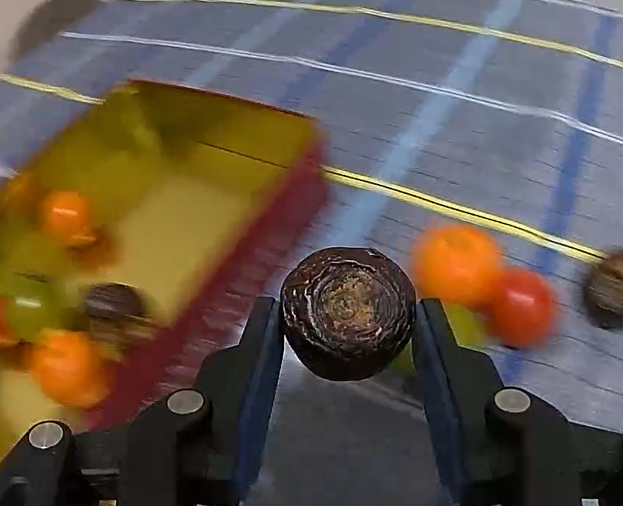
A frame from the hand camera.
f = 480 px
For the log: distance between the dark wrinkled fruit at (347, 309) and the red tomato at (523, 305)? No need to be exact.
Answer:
~100 mm
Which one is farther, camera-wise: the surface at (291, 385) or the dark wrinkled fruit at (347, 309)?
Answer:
The surface at (291, 385)
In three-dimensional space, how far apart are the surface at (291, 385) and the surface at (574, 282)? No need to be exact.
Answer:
~144 mm
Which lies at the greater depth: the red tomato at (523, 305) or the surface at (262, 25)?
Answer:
The surface at (262, 25)
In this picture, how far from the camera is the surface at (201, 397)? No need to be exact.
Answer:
~82 mm
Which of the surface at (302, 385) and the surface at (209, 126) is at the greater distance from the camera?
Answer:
The surface at (209, 126)
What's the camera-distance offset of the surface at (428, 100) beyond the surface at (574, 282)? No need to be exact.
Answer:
~108 mm
